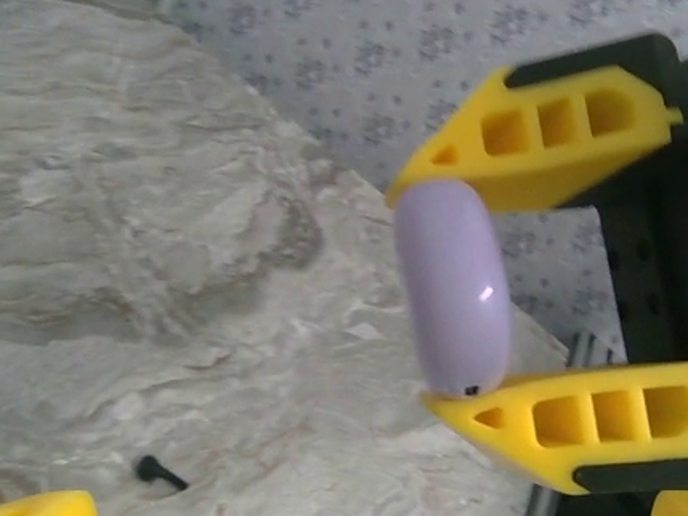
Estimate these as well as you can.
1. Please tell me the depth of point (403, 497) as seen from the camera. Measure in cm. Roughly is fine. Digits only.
46
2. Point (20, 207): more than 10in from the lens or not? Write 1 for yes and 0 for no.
1
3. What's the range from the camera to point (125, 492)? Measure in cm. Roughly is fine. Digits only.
37
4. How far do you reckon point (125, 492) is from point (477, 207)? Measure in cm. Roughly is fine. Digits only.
32
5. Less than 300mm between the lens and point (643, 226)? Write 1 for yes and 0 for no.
1
